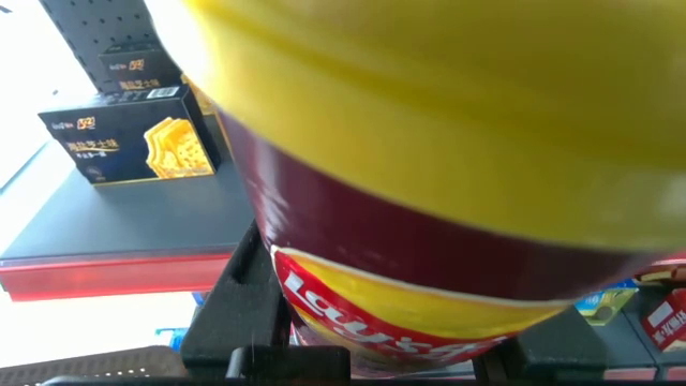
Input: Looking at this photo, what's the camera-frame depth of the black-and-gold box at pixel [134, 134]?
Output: Around 37.7 cm.
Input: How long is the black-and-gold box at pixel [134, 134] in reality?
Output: Probably 15.6 cm.
